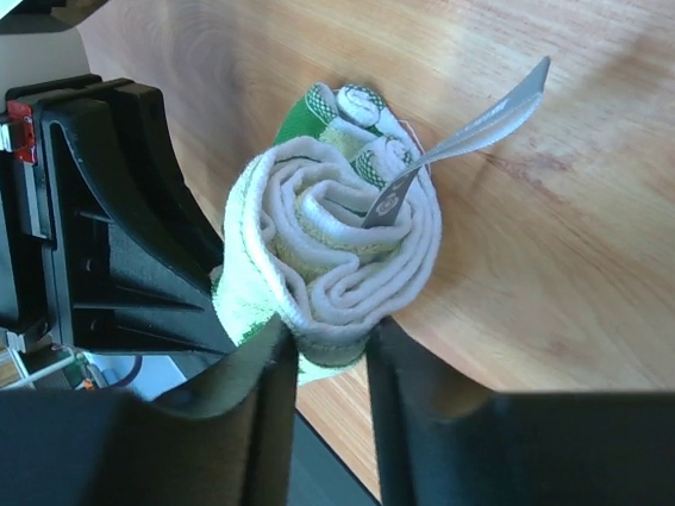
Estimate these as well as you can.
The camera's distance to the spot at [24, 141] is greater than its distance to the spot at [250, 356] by 4.8 cm.
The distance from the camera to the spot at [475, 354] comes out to 15.4 cm.
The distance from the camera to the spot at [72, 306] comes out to 17.4 cm.
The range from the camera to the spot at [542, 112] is 11.0 cm.
